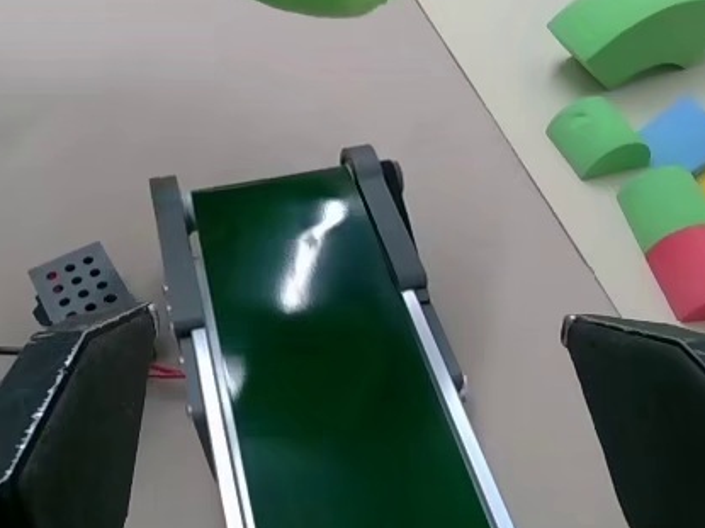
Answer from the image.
Between the spot at <420, 525> and the spot at <85, 304>, the one more in the foreground is the spot at <420, 525>.
Measured from the camera, the spot at <636, 67> is 0.473 m away.
When the spot at <444, 469> and the spot at <661, 418> are compared by distance to the camera, the closer is the spot at <661, 418>.
Ranking the spot at <614, 128> and the spot at <405, 501> by depth, the farther comes out as the spot at <614, 128>.
The actual distance between the spot at <661, 418> and the spot at <614, 128> is close to 0.374 m.
